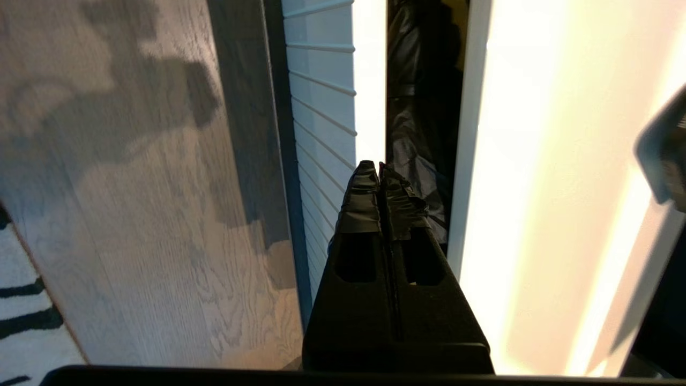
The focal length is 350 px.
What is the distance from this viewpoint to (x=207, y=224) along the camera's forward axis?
1.988ft

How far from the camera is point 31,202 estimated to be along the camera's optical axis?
0.497 meters

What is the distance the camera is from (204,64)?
50.9 cm

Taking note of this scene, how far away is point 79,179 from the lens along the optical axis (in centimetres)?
50.8

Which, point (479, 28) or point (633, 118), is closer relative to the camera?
point (479, 28)

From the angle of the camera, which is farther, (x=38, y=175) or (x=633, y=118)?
(x=38, y=175)

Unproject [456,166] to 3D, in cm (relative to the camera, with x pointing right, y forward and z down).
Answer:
(7.5, 22.9, -1.9)

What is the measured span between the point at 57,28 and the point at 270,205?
0.382 meters

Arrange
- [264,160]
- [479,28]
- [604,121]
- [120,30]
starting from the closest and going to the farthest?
[479,28] → [604,121] → [120,30] → [264,160]

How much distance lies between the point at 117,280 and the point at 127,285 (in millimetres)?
18

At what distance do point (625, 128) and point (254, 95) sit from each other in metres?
0.474

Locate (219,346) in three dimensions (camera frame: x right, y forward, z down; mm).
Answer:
(-257, 709, 312)

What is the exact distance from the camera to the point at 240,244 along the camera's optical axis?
643 millimetres

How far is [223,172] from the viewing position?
579 millimetres

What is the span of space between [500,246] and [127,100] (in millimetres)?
519

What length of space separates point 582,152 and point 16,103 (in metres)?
0.644

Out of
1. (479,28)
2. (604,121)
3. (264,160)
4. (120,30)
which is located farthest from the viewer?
(264,160)

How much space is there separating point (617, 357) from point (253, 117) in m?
0.613

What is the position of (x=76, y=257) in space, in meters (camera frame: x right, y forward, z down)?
(-0.426, 0.546, 0.100)

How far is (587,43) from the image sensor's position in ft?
0.707

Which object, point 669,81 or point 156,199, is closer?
point 669,81

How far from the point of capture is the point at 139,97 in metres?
0.497

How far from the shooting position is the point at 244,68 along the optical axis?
53.2 cm
